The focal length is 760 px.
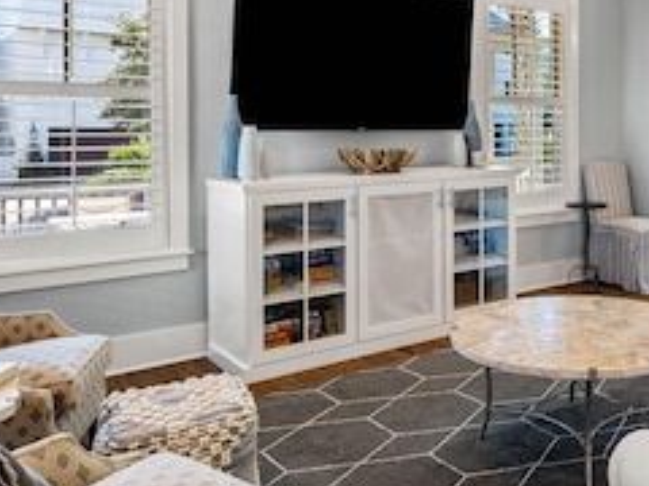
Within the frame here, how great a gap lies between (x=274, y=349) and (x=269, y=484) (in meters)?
1.20

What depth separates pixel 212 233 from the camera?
172 inches

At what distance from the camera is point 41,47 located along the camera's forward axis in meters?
3.97

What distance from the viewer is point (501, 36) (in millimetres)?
5212

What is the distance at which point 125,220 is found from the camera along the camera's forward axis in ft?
14.0

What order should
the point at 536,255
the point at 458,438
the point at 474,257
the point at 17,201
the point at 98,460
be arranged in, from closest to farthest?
the point at 98,460 → the point at 458,438 → the point at 17,201 → the point at 474,257 → the point at 536,255

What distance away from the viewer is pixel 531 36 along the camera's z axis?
535 cm

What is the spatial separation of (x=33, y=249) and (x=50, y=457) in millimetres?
2225

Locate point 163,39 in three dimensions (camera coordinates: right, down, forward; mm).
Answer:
(-797, -1086, 4178)

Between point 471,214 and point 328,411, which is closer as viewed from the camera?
point 328,411

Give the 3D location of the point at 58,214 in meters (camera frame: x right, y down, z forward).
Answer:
(-1.22, -0.17, 4.12)

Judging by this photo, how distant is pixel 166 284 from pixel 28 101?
3.73 ft

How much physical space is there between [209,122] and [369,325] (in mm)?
1411

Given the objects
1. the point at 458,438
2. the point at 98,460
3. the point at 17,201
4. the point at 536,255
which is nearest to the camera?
the point at 98,460

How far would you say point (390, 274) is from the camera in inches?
173

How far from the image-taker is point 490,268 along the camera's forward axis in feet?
15.9

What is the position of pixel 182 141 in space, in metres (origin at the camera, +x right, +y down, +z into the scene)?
(-0.70, -0.56, 4.29)

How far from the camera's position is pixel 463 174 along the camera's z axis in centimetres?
456

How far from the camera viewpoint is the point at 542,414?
3314 mm

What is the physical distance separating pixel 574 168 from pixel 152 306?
126 inches

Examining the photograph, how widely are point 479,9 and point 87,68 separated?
252 cm

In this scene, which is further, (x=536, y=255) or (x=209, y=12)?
(x=536, y=255)

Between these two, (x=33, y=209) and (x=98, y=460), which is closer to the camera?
(x=98, y=460)
